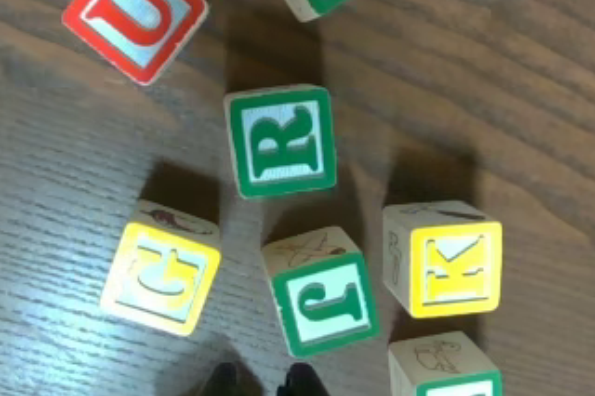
What's the grasp width for the yellow block seen at (164, 266)?

0.029 metres

What's the distance from my viewpoint to the yellow block seen at (164, 266)?

0.182 metres

